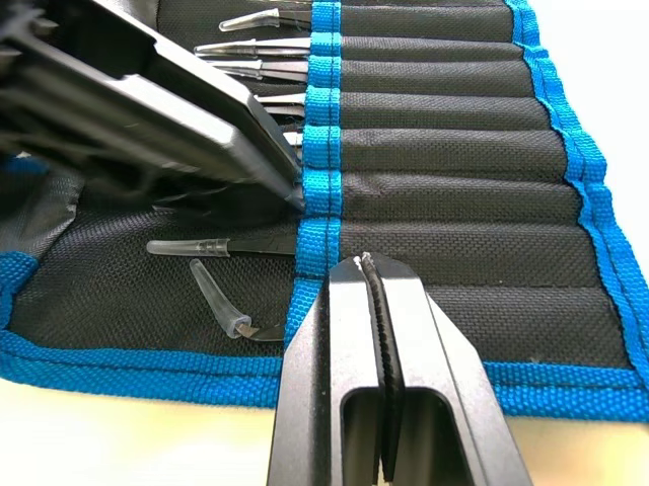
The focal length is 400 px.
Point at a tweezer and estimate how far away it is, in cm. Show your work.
Pixel: (274, 17)
Edges: (229, 20), (310, 18)
Apparent size = sqrt((310 - 229)**2 + (20 - 18)**2) = 81 px
Real size ~ 3.4 cm
Depth = focal length * real size / apparent size = 400 * 3.4 / 81 = 16.8 cm
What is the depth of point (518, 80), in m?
0.142
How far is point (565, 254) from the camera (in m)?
0.107
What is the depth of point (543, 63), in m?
0.145
